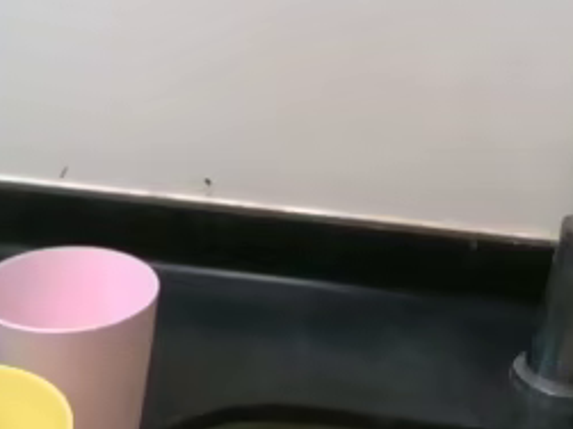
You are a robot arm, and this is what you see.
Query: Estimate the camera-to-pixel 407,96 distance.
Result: 48.2cm
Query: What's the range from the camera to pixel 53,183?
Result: 51.3cm
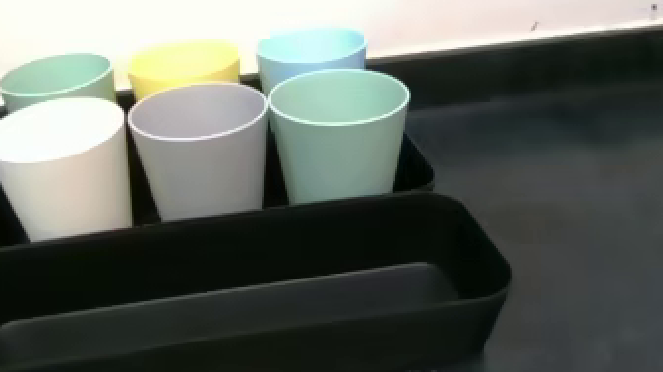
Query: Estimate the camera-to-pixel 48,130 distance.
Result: 35.6cm
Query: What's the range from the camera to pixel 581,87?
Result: 55.8cm
